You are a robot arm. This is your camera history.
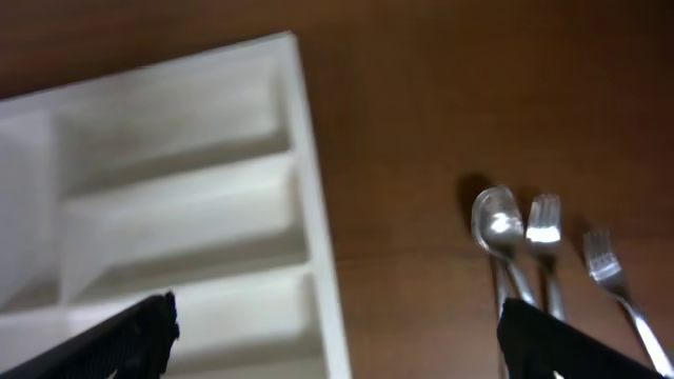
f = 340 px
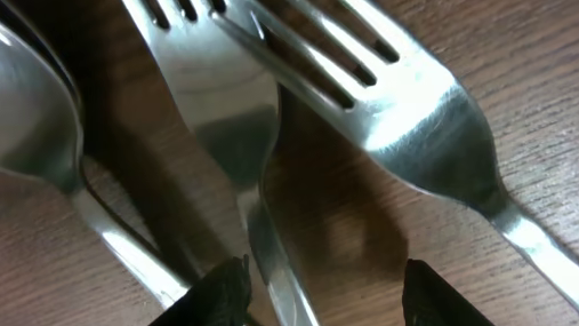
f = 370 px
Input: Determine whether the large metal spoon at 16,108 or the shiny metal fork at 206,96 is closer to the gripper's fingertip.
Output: Among the large metal spoon at 16,108 and the shiny metal fork at 206,96, the end effector's fingertips are closer to the shiny metal fork.
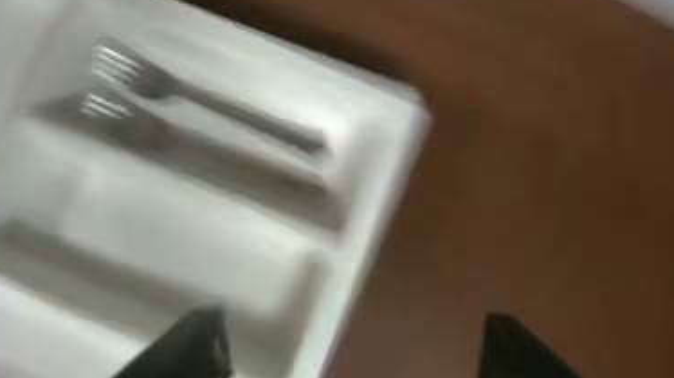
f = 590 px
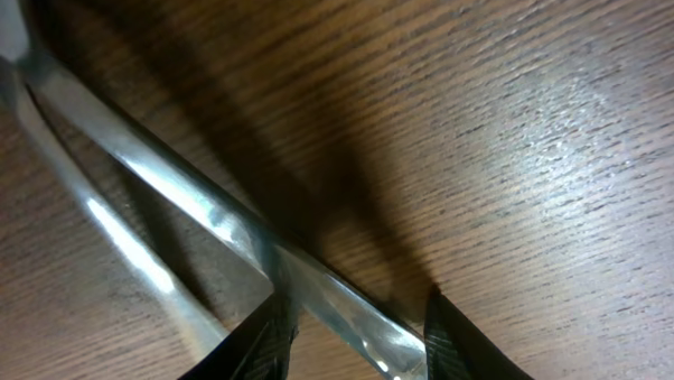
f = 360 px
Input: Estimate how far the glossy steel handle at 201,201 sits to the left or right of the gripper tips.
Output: The lateral offset of the glossy steel handle at 201,201 from the gripper fingertips is 1.3 inches left.
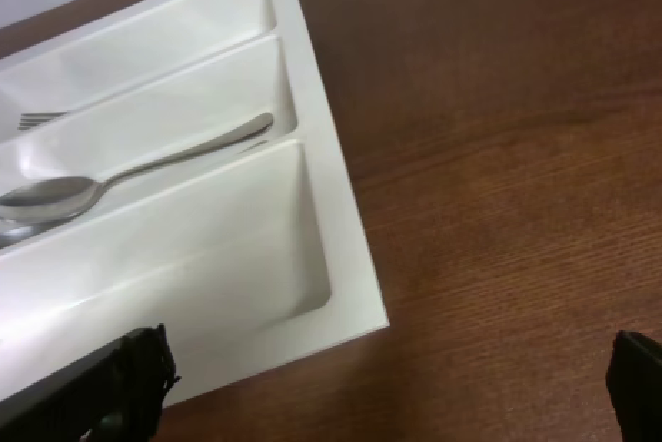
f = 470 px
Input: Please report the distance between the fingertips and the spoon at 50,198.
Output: Distance from the claw tips to the spoon at 50,198 is estimated at 12.2 inches.
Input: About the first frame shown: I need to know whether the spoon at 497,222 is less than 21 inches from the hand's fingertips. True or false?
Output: True.
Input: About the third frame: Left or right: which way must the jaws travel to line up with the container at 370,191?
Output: With the gripper as reference, the container at 370,191 sits to the right.
